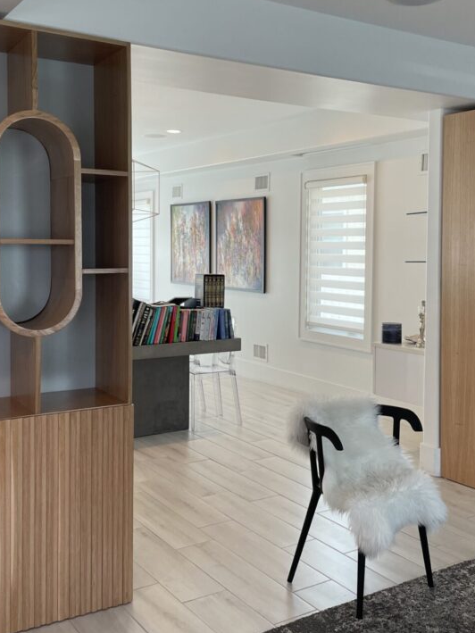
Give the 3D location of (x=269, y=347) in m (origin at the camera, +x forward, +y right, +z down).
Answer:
(7.86, 0.33, 0.33)

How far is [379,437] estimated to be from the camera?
328cm

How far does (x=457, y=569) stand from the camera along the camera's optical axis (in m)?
3.33

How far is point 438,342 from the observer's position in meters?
4.64

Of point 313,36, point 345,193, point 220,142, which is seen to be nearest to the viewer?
point 313,36

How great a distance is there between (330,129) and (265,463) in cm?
315

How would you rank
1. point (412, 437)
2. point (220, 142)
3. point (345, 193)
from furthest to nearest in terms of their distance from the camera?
point (220, 142) > point (345, 193) > point (412, 437)

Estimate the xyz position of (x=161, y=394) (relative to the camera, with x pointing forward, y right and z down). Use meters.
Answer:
(5.66, -0.57, 0.58)

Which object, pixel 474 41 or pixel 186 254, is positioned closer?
pixel 474 41

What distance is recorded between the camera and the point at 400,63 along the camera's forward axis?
387cm

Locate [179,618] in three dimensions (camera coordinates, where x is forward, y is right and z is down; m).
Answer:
(2.95, -0.22, 1.16)

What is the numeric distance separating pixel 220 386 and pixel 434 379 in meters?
3.14

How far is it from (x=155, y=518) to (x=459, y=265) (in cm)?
228

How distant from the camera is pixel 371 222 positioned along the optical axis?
635 centimetres

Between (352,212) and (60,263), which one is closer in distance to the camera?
(60,263)

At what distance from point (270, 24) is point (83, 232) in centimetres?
129

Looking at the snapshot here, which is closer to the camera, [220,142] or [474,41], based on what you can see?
[474,41]

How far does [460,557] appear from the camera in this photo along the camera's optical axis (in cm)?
347

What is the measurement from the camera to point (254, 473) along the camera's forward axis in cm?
478

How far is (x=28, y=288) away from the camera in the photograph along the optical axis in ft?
10.3

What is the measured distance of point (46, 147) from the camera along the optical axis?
3067mm

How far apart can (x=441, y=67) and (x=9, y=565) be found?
10.6 ft

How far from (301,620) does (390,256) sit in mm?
3841
